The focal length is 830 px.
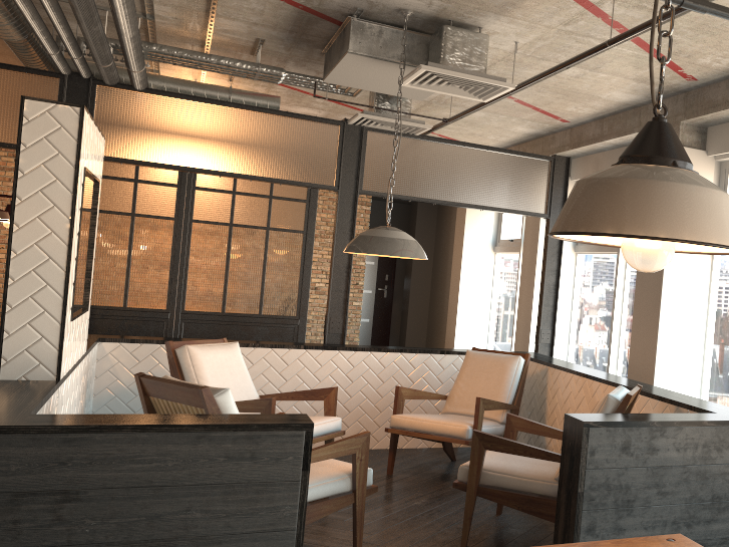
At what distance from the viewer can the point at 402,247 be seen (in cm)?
537

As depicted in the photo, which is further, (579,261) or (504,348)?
(504,348)

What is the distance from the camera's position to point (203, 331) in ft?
28.9

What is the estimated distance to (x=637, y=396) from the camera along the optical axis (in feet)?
15.9

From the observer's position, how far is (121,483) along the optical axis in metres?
3.57

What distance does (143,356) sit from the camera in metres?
6.95

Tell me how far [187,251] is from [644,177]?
7.68 meters

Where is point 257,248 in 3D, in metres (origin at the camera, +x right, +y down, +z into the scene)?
(-0.94, -0.23, 8.87)

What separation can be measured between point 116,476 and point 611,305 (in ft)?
18.8

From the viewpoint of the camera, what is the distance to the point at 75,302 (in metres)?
5.15

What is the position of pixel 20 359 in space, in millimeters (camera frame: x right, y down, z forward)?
(-1459, 400, 4638)

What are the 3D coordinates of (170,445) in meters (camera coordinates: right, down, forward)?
(-0.67, 0.65, 3.59)

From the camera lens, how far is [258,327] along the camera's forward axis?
888 centimetres

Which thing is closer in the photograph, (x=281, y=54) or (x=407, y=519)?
(x=407, y=519)

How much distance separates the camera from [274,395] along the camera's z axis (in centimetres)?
636

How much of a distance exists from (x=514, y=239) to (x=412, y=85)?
5.66 meters

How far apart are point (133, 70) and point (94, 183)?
152cm

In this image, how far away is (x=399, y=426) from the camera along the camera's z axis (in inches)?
245

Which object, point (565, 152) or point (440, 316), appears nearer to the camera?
point (565, 152)

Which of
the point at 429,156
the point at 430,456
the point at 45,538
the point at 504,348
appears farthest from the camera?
the point at 504,348

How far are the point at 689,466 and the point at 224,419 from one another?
2.15 metres

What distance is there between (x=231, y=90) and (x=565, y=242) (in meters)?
3.50

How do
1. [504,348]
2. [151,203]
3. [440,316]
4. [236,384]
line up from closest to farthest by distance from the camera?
[236,384], [151,203], [504,348], [440,316]
